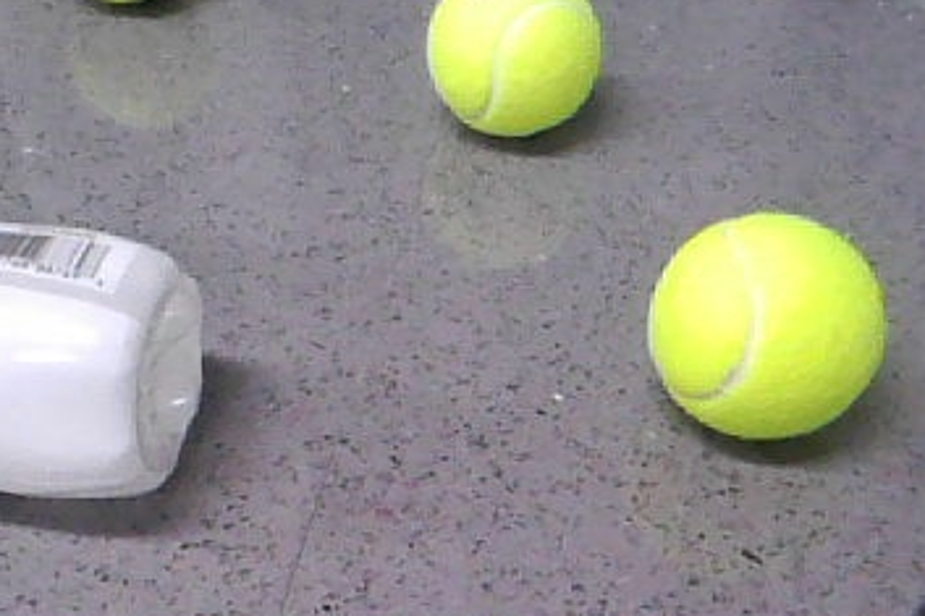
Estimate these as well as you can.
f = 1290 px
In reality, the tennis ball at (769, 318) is 6.6 cm wide.
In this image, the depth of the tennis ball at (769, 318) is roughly 35.4 cm.
